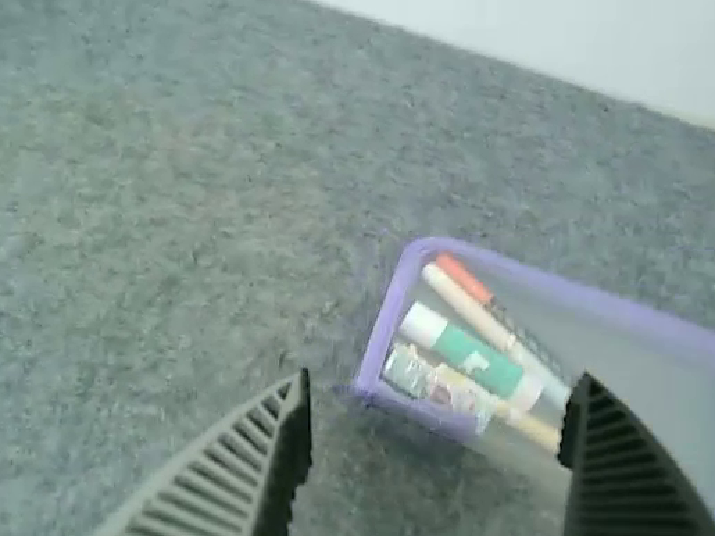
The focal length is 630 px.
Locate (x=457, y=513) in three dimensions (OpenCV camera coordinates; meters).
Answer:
(0.047, 0.115, 0.292)

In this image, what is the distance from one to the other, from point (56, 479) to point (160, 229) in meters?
0.138

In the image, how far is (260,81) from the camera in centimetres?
43.4

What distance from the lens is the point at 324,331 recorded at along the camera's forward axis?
12.98 inches

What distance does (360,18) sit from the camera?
0.506 m

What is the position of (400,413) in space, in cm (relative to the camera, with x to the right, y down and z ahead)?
(2.2, 7.3, 31.2)

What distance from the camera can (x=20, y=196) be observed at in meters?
0.335

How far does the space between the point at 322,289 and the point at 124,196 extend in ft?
0.397

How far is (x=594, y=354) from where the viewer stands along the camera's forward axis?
1.201ft

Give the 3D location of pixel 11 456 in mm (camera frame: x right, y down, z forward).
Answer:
(-143, 78, 259)

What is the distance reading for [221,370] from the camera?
303 mm

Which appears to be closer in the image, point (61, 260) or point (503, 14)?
point (61, 260)

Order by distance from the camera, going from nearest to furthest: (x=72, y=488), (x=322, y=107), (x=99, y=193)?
(x=72, y=488) < (x=99, y=193) < (x=322, y=107)

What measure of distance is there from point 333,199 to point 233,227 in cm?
6.6

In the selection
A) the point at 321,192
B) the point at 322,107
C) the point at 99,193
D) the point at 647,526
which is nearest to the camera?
the point at 647,526

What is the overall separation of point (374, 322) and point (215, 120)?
0.170m

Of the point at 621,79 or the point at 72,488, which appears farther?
the point at 621,79

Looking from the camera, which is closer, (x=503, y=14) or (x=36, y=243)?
(x=36, y=243)

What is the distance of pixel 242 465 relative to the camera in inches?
3.90

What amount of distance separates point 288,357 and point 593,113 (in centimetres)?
33.9

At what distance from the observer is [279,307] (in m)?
0.332

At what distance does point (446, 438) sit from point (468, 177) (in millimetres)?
189

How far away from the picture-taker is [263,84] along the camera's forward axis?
1.420 feet
